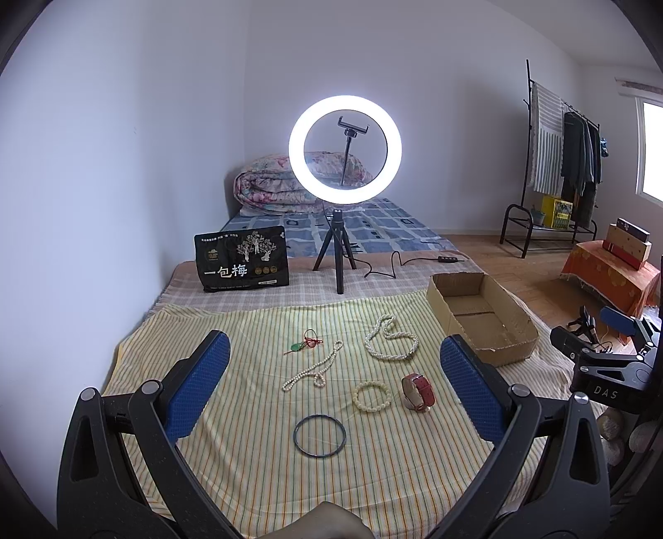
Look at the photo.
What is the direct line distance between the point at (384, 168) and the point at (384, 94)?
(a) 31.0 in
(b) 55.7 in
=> b
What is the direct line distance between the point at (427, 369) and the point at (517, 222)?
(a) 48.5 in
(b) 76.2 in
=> b
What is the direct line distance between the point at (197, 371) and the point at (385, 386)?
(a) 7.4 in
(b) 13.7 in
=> b
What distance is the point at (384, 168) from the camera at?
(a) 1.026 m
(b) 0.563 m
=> b
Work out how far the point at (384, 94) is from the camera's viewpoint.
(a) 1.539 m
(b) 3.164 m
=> a
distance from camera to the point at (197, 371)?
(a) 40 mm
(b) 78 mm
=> b
